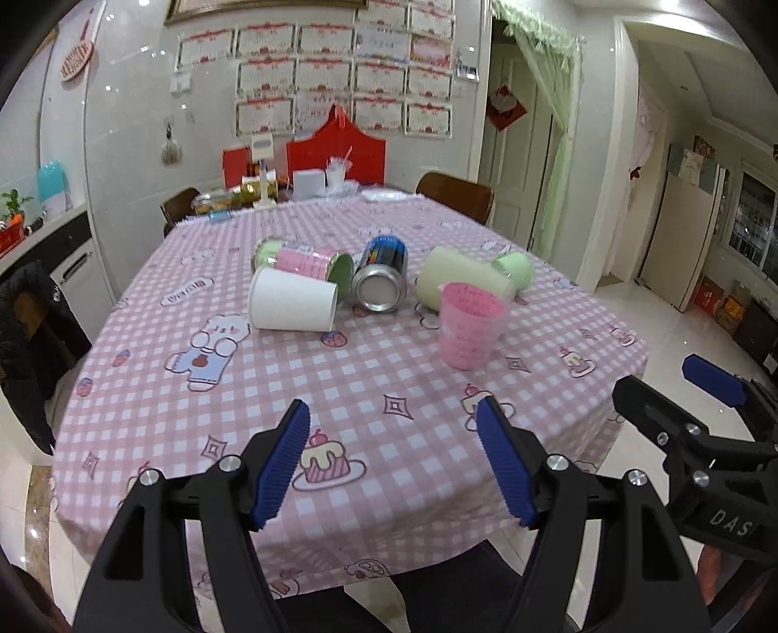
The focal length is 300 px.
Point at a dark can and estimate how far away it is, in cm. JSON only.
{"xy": [379, 287], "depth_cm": 33.8}
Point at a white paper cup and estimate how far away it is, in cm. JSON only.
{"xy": [282, 300], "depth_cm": 28.9}
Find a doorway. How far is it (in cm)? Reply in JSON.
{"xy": [517, 157], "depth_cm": 200.0}
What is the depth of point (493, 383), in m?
0.278
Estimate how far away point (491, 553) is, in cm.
30.5
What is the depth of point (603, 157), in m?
1.491
